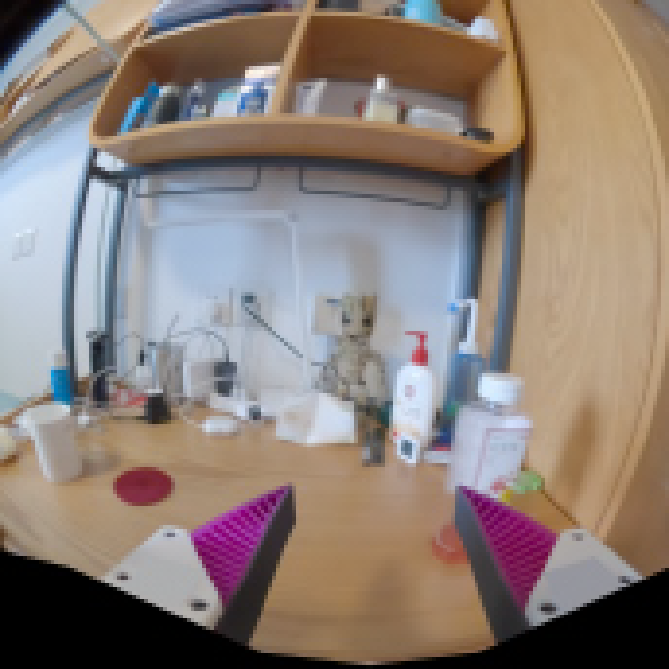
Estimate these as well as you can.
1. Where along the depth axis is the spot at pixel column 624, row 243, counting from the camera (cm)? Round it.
27 centimeters
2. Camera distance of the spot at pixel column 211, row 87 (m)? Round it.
0.49 meters
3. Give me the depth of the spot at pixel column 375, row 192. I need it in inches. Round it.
27 inches
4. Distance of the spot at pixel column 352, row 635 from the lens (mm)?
180 millimeters
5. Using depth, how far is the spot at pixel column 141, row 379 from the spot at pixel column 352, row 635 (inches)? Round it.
26 inches
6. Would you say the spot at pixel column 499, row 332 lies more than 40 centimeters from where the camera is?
yes
